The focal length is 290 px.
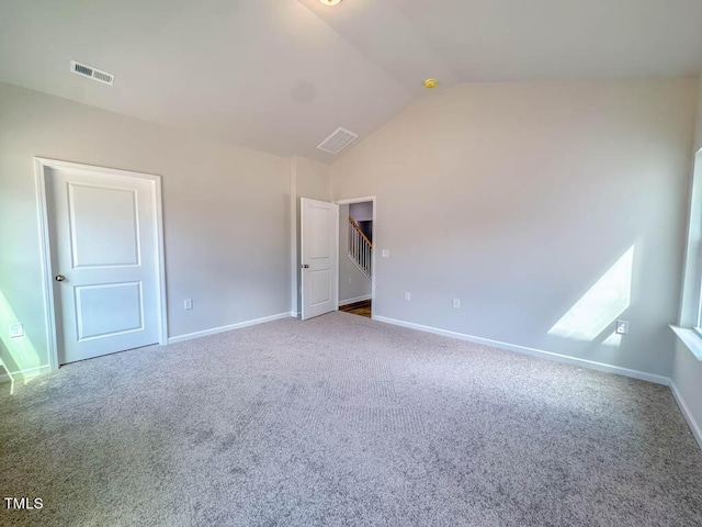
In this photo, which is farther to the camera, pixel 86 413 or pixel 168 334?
pixel 168 334

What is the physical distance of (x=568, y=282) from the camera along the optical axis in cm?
300

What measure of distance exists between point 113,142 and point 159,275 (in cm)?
146

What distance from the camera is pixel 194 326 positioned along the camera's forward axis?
146 inches

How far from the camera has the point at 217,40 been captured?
248 centimetres

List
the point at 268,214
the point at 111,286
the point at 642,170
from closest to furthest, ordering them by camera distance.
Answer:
the point at 642,170
the point at 111,286
the point at 268,214

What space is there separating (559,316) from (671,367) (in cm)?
88

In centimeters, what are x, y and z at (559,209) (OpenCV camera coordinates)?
(217, -56, 300)

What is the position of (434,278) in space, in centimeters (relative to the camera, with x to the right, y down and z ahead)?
(115, 20, 396)

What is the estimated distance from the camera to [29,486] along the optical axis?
149 cm

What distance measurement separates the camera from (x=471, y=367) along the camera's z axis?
9.68 feet

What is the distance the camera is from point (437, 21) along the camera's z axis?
241 cm

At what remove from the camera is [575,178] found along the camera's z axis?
2.91 m

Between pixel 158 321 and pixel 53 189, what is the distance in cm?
165

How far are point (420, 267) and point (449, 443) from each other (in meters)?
2.52

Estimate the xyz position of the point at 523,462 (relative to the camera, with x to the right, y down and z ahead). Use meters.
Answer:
(1.01, 1.16, 1.69)

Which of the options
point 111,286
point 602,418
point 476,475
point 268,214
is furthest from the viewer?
point 268,214

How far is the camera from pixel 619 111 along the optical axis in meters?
2.69

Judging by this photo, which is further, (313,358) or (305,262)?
(305,262)

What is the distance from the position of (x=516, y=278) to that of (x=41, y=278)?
190 inches

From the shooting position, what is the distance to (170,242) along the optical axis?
3.46 m

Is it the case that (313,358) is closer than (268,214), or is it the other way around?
(313,358)

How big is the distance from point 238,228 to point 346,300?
2.64 meters
